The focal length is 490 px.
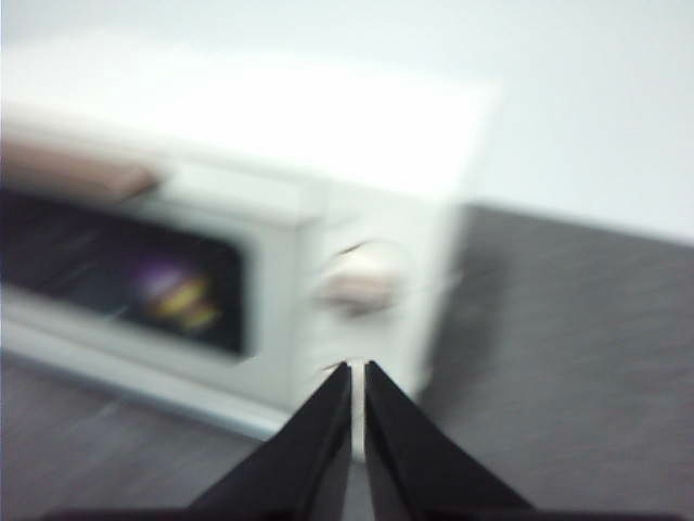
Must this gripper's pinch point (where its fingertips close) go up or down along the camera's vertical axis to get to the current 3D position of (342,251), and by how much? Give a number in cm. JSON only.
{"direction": "up", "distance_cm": 3.3}

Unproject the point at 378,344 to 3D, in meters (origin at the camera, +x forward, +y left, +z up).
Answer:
(0.258, -0.012, -0.045)

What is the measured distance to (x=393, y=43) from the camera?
643 millimetres

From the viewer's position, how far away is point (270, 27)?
67.8 centimetres

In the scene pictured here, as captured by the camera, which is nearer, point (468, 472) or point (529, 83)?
point (468, 472)

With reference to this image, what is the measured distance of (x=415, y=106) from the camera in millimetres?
314

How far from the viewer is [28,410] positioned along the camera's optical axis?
1.120 ft

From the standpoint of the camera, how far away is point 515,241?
0.608 meters

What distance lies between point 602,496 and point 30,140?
0.396m

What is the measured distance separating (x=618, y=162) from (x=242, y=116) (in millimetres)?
549

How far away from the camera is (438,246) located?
0.221m

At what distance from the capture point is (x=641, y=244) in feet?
2.064

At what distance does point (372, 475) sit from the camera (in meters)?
0.102

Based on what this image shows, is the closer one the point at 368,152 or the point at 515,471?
the point at 368,152

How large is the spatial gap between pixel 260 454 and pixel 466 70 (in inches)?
25.13

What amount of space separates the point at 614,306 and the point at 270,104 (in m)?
0.409

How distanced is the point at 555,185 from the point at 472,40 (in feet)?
0.729

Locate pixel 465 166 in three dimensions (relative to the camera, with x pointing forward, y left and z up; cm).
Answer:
(24.1, -5.4, 4.6)

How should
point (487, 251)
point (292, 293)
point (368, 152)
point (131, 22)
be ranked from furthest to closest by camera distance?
1. point (131, 22)
2. point (487, 251)
3. point (292, 293)
4. point (368, 152)

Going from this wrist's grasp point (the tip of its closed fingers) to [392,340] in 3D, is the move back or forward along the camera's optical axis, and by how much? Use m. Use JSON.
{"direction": "forward", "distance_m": 0.131}

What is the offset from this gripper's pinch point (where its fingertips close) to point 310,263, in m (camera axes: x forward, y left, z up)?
(0.124, 0.024, 0.028)

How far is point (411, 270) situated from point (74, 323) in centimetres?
24.9

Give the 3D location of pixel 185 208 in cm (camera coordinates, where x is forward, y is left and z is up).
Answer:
(25.6, 8.9, 2.6)

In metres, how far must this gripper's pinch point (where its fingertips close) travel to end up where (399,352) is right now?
0.137

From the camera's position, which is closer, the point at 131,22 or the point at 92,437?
the point at 92,437

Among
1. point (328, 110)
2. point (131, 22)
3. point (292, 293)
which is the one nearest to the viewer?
point (292, 293)

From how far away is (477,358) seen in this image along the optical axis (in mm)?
423
